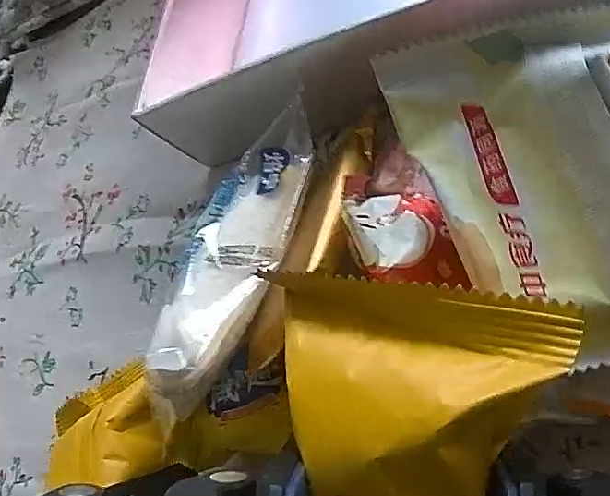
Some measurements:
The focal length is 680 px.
1. Between the surface at (467, 53) and the surface at (591, 113), what's the distance? Tell me briefly.
Around 36 mm, point to point.
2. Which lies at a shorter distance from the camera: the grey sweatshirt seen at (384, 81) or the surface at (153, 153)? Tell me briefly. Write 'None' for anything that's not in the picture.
None
3. Locate a cream packet and estimate the distance from the camera (millimeters). Write 'None' for anything that's not in the picture.
(526, 178), 151 mm
